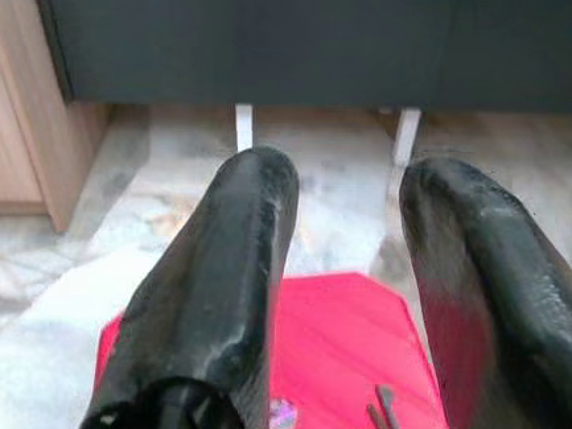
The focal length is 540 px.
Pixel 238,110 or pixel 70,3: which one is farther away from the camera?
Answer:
pixel 238,110
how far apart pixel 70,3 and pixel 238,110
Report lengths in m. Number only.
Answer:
0.407
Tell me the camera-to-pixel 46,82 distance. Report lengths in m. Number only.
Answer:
1.008
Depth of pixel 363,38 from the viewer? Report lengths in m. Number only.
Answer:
1.016
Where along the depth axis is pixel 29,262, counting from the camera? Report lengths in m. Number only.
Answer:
1.058
